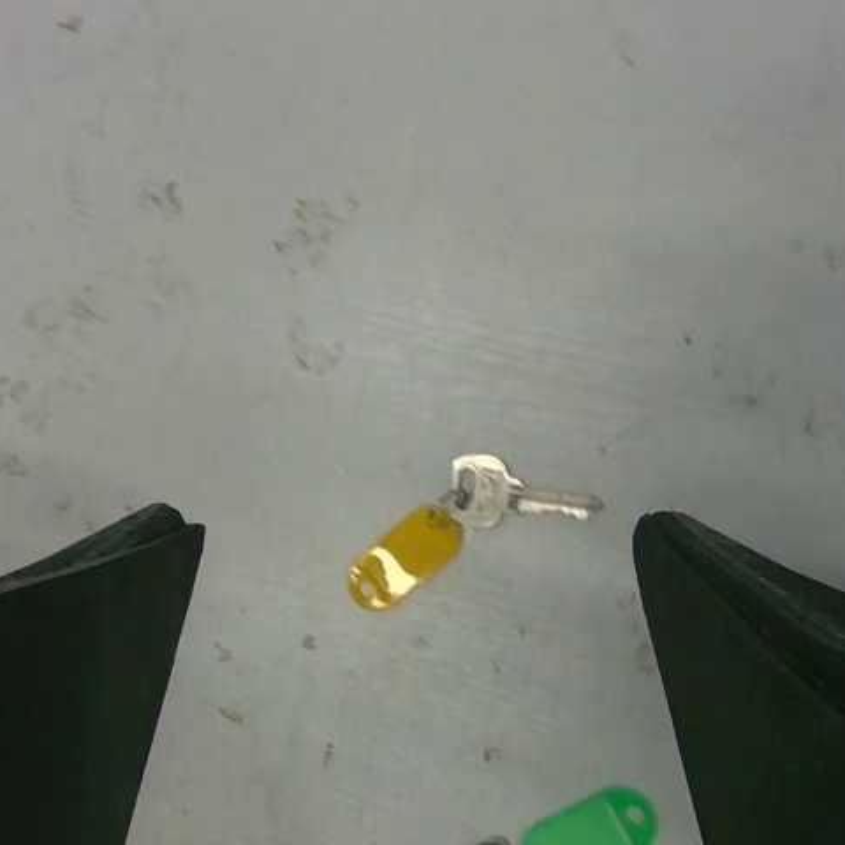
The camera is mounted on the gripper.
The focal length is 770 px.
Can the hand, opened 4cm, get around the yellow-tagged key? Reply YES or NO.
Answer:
YES
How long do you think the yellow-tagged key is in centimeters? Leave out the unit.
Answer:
4.9
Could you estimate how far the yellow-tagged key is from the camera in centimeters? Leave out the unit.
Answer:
27.7
